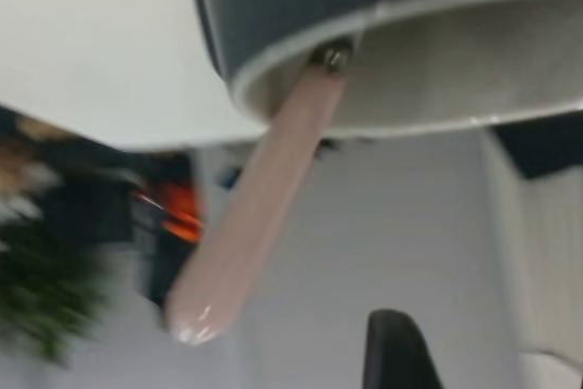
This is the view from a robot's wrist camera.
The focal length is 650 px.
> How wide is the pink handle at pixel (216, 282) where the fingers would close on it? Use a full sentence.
The span of the pink handle at pixel (216, 282) from edge to edge is 11 millimetres.
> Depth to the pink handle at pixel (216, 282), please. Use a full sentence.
The distance between the lens and the pink handle at pixel (216, 282) is 125 millimetres.
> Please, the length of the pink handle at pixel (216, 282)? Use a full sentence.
The object referred to as the pink handle at pixel (216, 282) is roughly 61 millimetres long.
